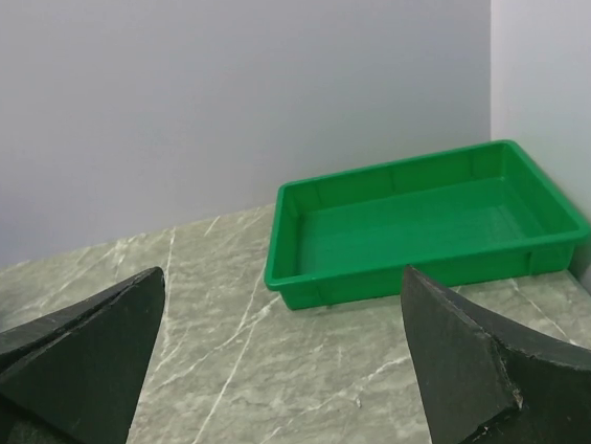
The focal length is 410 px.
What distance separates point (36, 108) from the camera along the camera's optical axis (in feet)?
2.23

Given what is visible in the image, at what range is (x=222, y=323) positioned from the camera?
555 mm

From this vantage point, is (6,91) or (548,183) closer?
(548,183)

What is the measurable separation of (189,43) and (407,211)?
421mm

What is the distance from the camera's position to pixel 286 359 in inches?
18.90

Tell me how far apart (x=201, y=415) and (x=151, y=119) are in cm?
47.6

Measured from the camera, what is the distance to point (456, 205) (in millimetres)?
626

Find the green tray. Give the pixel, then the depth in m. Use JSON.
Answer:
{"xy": [423, 224], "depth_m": 0.610}

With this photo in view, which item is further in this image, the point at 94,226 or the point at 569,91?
the point at 94,226

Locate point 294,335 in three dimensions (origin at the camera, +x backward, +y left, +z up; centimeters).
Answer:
(-50.5, 0.1, -14.0)

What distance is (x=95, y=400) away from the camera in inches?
3.90

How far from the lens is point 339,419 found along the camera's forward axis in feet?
1.33

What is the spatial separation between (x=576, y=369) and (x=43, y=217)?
2.998 ft

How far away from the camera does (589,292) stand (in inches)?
19.37

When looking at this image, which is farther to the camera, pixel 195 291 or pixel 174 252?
pixel 174 252

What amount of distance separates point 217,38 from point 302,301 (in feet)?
1.34

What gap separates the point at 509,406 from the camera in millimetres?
72

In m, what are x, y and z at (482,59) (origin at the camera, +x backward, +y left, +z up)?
(-0.638, -0.291, 0.252)
